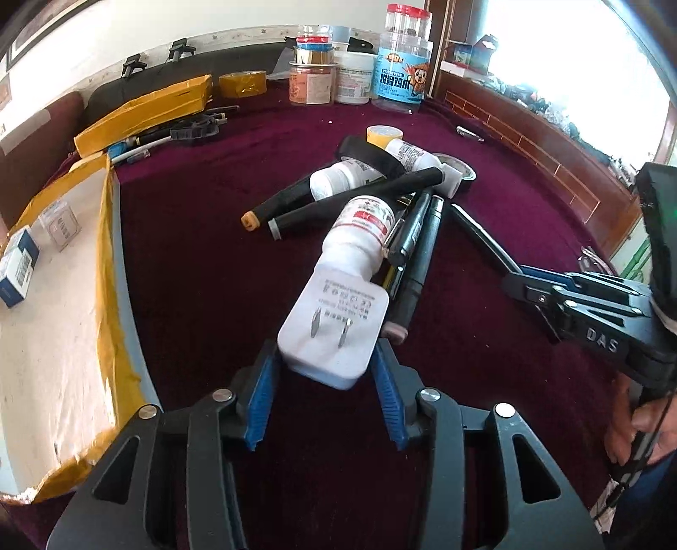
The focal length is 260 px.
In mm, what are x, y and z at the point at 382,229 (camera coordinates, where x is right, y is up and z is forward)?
(33, 28, 145)

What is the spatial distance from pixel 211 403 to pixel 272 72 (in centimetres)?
151.0

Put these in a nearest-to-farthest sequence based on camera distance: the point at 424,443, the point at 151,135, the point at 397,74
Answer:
the point at 424,443 → the point at 151,135 → the point at 397,74

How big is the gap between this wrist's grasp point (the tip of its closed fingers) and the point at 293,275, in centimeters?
5.0

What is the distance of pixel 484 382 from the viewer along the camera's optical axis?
0.399 ft

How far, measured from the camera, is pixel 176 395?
10.6cm

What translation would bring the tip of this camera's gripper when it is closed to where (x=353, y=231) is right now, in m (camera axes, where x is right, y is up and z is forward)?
(0.015, 0.060, 0.007)

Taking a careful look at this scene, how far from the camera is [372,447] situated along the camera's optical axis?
10.1 centimetres

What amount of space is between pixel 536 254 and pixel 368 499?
255 mm

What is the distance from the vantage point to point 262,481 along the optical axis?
8.6 centimetres

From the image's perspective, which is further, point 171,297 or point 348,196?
point 348,196

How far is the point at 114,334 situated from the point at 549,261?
0.337 metres

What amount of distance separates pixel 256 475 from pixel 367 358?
2.90 inches

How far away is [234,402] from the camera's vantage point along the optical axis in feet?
0.234

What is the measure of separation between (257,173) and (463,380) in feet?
0.778

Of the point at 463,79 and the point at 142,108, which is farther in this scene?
the point at 463,79

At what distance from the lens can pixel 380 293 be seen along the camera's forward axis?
0.120 metres

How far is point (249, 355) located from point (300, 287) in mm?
51

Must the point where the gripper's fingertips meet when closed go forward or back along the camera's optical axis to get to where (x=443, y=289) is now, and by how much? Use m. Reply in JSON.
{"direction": "forward", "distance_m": 0.031}

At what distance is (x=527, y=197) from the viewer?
275 mm

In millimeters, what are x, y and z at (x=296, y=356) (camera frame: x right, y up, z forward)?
(-11, -32, 101)

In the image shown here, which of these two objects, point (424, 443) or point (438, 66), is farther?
point (438, 66)

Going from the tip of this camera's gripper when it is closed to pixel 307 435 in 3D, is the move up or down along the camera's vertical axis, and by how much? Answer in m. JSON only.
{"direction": "down", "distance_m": 0.037}

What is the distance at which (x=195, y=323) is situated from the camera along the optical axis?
13.2 centimetres

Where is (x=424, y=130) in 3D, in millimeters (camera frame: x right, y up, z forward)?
(164, 246, 362)

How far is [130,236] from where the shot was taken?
0.557 feet

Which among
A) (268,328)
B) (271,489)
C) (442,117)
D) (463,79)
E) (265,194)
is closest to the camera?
(271,489)
